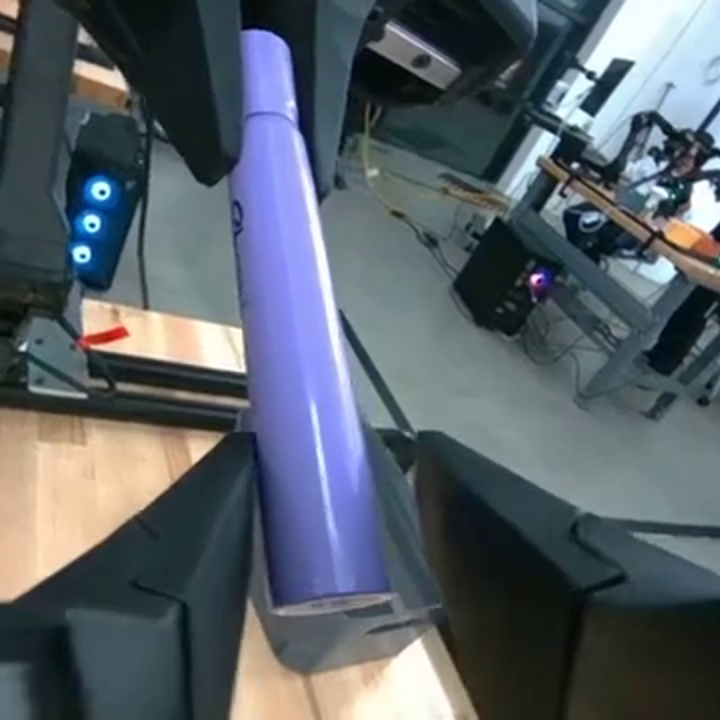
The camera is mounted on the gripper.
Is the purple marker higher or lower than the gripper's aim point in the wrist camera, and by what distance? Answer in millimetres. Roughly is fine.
3 mm down
